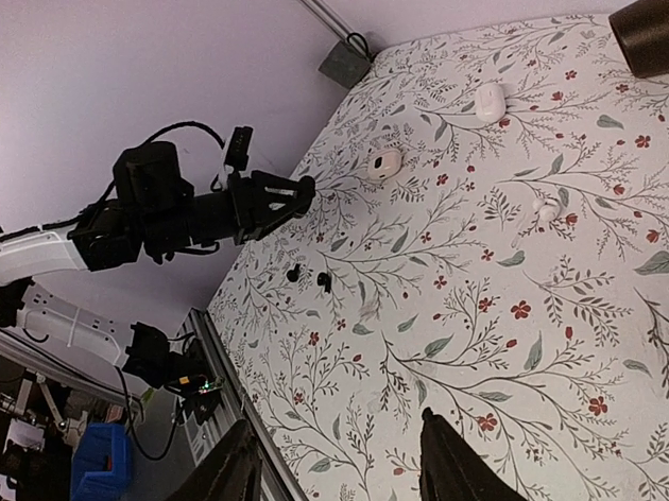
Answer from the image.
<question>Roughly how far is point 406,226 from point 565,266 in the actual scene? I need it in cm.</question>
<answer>20.0 centimetres</answer>
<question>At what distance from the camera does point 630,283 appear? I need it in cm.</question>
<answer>21.0 centimetres</answer>
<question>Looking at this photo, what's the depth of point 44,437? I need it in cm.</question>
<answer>248.5 centimetres</answer>
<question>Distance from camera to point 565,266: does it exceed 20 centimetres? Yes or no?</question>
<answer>yes</answer>
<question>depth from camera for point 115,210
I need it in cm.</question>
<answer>35.3 centimetres</answer>
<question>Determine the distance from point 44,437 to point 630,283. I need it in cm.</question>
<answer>430.2 centimetres</answer>
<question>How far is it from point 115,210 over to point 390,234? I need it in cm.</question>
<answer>32.4 centimetres</answer>
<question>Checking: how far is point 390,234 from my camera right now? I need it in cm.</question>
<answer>43.6 centimetres</answer>
